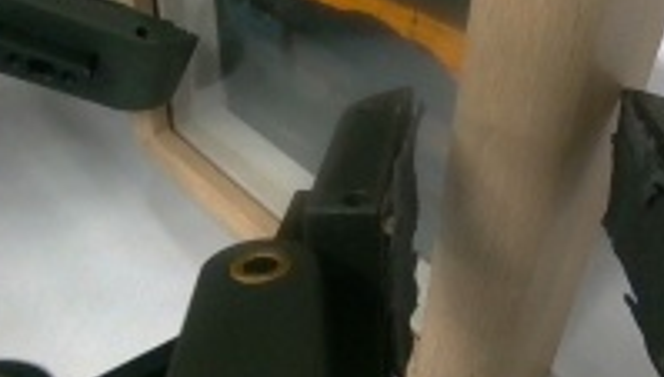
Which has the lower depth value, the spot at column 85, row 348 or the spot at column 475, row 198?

the spot at column 475, row 198

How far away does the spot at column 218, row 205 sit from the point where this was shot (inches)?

7.0 inches

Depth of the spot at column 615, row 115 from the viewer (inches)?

3.7 inches

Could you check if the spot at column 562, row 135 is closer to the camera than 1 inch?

no

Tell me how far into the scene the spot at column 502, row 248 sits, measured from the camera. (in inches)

3.6 inches

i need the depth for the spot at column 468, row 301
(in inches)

4.0 inches

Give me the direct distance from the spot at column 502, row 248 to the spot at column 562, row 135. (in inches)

0.7 inches

